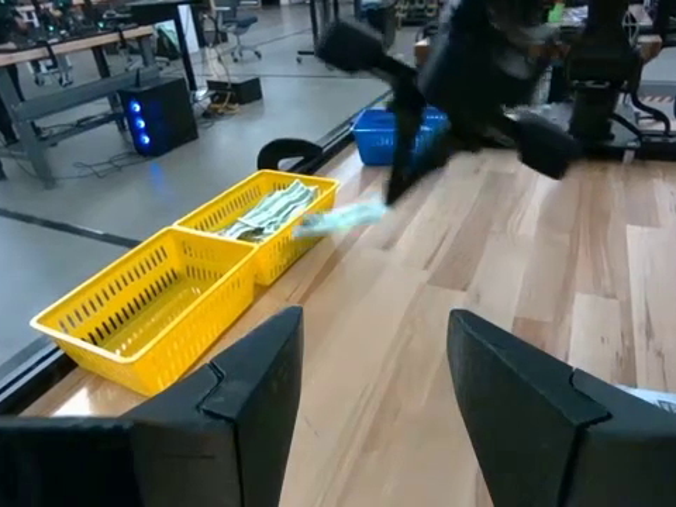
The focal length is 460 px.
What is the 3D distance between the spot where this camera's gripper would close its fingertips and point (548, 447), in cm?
4.9

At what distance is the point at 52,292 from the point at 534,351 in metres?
2.350

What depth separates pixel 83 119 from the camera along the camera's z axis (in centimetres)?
353.0

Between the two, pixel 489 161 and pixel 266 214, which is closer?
pixel 266 214

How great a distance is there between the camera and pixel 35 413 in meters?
0.341

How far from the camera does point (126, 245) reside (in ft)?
7.619

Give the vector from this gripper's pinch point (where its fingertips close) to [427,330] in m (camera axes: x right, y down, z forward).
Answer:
(0.064, 0.044, 0.273)

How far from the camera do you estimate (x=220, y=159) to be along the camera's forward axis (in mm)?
3331

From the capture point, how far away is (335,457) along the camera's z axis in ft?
0.942

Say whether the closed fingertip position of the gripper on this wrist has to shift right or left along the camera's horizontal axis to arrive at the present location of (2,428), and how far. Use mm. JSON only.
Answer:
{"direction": "left", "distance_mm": 36}

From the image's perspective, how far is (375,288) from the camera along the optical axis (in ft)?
1.437

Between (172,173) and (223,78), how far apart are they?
1983mm

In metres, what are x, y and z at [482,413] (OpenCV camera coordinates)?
(0.028, 0.031, 0.087)

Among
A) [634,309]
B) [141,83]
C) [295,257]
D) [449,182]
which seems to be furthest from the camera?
[141,83]

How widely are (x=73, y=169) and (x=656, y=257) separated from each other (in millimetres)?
3779

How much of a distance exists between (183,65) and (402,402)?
4.707 meters

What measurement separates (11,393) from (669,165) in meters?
0.788

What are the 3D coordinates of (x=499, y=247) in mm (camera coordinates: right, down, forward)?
(170, -7, 481)

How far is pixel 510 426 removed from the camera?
7.7 centimetres

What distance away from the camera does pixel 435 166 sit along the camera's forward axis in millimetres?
335

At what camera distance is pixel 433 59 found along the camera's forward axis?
10.34 inches

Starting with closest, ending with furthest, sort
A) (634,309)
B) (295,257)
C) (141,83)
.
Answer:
(634,309) < (295,257) < (141,83)

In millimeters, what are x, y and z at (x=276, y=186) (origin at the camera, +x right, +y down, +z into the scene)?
(-74, -80, 550)

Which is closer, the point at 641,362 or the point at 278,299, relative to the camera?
the point at 641,362

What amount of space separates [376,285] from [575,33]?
0.436 metres

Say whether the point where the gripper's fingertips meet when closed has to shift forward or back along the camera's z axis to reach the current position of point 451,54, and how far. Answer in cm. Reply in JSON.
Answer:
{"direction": "forward", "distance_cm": 14.1}
